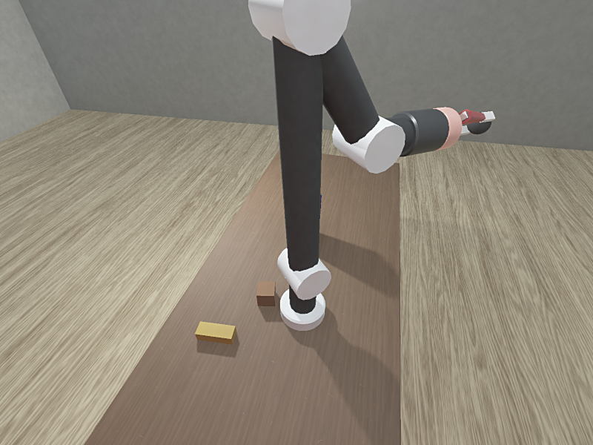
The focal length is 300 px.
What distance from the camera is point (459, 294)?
154.7 centimetres

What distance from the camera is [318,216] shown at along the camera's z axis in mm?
487

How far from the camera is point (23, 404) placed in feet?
3.776

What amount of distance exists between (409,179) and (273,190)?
1656 mm

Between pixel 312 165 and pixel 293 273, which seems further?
pixel 293 273

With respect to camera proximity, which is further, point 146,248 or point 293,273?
point 146,248

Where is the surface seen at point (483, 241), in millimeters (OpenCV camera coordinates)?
(1148, 116, 1846)

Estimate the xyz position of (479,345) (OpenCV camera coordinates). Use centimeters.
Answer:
(81.0, 54.7, 133.5)

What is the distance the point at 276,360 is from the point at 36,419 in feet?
3.756

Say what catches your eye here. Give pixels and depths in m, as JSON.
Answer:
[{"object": "block", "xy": [266, 294], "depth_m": 0.678}]

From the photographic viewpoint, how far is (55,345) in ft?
4.369

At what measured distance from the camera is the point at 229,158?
2.641 metres

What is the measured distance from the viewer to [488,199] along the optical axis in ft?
7.169

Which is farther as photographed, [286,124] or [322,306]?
[322,306]

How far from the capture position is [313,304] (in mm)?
638

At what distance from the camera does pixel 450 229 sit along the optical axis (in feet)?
6.330

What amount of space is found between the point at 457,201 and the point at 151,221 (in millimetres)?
2126

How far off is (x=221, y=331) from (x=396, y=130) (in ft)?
1.661
